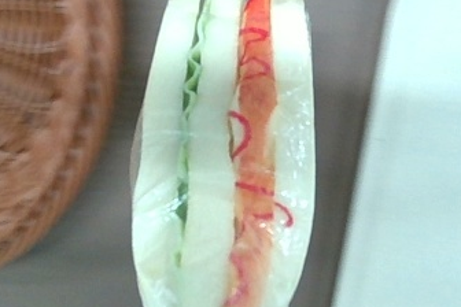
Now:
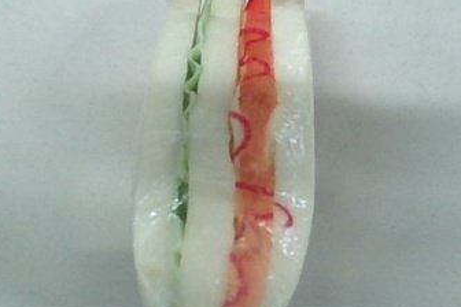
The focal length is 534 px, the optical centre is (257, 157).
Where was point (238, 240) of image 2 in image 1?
moved
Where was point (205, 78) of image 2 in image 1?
moved
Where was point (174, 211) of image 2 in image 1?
moved
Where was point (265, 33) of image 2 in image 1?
moved
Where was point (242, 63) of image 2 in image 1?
moved
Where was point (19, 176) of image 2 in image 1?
[439, 187]
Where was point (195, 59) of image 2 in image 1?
moved
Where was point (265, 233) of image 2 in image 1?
moved
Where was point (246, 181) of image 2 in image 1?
moved
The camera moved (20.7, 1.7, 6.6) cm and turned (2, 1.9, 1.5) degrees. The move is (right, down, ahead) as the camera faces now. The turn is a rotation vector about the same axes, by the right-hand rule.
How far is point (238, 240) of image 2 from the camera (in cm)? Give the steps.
In image 1: it moved, so can't triangulate
Depth: about 12.6 cm
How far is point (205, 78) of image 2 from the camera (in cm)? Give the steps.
In image 1: it moved, so can't triangulate
Depth: about 13.8 cm
